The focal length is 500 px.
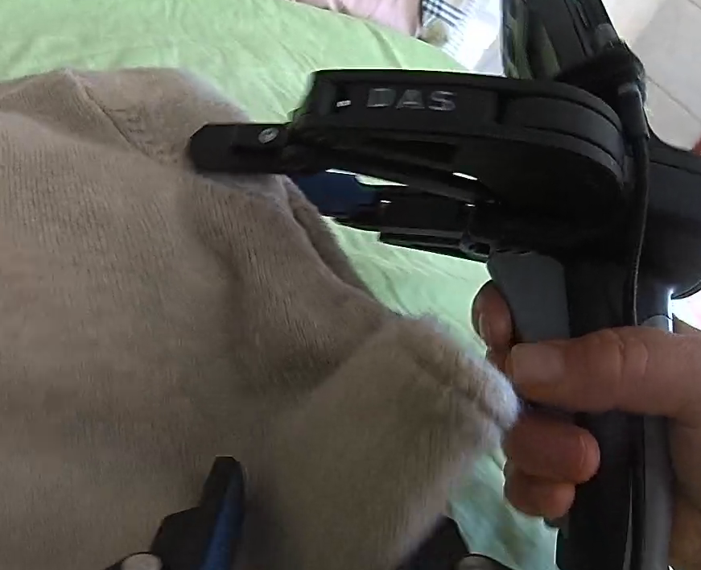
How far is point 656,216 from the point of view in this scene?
111mm

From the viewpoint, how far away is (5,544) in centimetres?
9.1

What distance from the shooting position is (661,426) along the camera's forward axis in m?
0.12

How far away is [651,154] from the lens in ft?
0.37

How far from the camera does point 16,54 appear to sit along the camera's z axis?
0.26m

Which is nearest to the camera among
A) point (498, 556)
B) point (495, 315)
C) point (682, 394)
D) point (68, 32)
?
point (682, 394)

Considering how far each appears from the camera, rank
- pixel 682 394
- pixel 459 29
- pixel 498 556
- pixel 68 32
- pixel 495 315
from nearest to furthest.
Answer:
pixel 682 394 → pixel 495 315 → pixel 498 556 → pixel 68 32 → pixel 459 29

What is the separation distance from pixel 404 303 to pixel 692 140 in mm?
1795

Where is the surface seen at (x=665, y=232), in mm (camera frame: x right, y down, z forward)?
(83, -16, 113)

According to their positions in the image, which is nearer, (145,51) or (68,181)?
(68,181)

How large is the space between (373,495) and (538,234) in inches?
3.35

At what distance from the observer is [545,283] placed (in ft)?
0.45

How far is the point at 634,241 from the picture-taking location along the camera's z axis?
0.12 meters

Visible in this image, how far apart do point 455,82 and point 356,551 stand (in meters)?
0.11

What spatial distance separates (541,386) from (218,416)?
9.3 cm

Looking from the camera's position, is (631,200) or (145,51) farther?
(145,51)

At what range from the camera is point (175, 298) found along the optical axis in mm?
153

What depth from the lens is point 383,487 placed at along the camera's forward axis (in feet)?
0.29

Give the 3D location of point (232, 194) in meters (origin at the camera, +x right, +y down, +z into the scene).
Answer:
(-0.039, -0.031, 0.161)

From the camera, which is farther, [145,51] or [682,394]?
[145,51]

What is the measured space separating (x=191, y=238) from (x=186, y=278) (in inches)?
0.53

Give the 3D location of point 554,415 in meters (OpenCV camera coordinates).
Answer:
(0.058, 0.035, 0.130)

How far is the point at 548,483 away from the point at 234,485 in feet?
0.29
